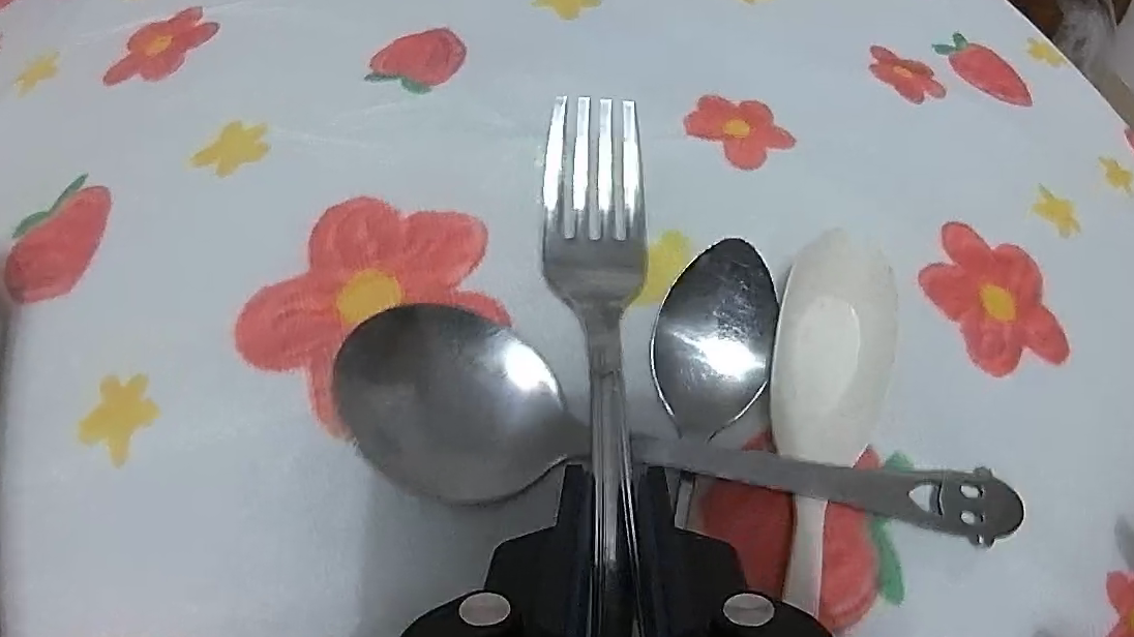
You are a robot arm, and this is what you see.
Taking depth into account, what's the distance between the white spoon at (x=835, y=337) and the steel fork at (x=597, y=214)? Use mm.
Approx. 70 mm
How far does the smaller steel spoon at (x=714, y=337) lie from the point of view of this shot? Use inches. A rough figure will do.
Approx. 6 in
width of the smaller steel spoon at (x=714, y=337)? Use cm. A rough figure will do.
Approx. 3 cm
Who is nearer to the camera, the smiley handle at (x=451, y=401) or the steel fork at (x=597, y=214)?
The smiley handle
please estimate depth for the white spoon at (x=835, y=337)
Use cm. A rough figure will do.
Approx. 15 cm
